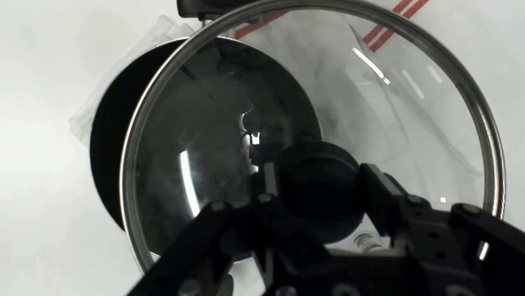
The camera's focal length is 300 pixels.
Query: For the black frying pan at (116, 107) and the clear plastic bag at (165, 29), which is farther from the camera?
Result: The clear plastic bag.
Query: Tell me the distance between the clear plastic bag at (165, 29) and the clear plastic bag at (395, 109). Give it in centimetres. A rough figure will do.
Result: Approx. 32 centimetres.
